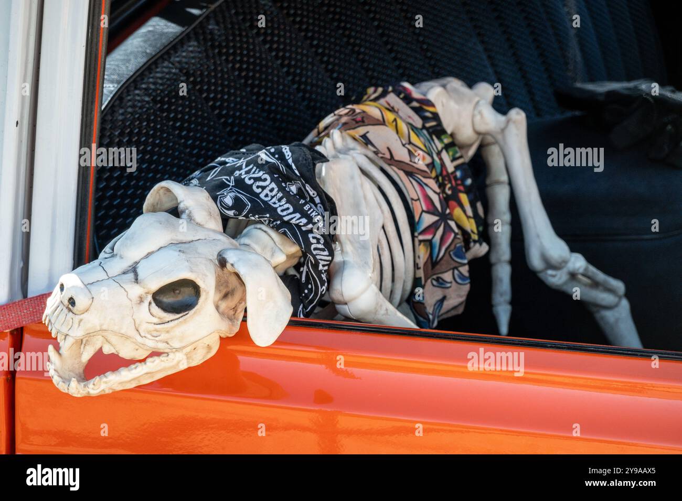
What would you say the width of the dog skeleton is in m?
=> approximately 0.150 meters
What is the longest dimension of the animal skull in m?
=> approximately 0.188 meters
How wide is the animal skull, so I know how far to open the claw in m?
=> approximately 0.123 meters
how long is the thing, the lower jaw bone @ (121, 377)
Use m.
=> approximately 0.135 meters
